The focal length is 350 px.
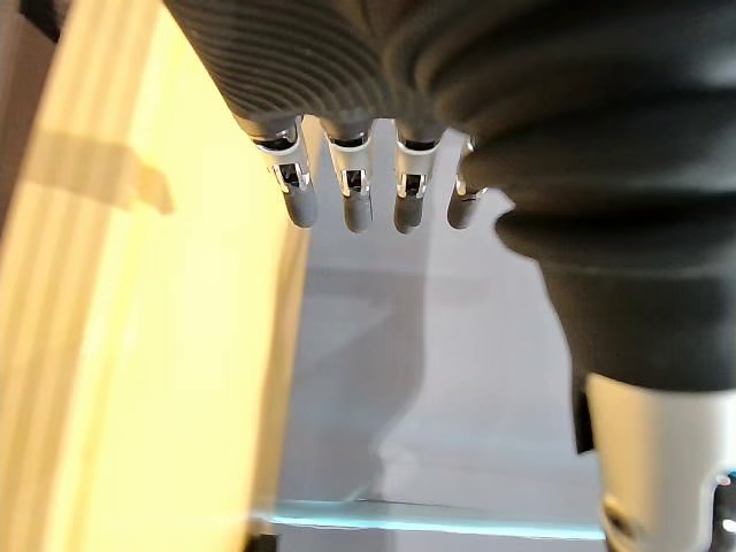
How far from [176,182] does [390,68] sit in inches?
6.82

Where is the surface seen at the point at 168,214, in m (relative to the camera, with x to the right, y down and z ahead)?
(-0.117, -0.040, 0.192)

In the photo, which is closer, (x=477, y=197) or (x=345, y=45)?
(x=345, y=45)

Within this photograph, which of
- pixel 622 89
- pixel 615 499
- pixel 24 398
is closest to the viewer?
pixel 622 89

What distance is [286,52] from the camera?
71 millimetres

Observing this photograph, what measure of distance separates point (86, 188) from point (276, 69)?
13.4cm

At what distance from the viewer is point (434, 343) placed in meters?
0.88

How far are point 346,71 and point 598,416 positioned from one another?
8.4 centimetres

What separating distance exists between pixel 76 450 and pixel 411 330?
0.77m

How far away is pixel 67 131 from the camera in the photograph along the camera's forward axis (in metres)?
0.16

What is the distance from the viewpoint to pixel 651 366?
5.4 centimetres

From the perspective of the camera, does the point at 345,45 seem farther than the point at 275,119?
No

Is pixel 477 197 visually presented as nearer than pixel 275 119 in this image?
No

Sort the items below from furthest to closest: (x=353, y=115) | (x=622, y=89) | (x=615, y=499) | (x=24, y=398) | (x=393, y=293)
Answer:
(x=393, y=293)
(x=24, y=398)
(x=353, y=115)
(x=615, y=499)
(x=622, y=89)

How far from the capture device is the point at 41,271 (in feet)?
0.49

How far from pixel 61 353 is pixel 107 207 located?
6.5 centimetres

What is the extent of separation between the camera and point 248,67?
0.248ft

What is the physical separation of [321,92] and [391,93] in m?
0.02

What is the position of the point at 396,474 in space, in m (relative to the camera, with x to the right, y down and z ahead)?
(0.036, 0.451, 0.839)

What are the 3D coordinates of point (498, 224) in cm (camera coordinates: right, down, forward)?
(2.5, -1.3, 7.4)

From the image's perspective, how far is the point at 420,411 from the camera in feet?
2.83

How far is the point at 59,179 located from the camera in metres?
0.16

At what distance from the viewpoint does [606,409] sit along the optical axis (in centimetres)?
6.1
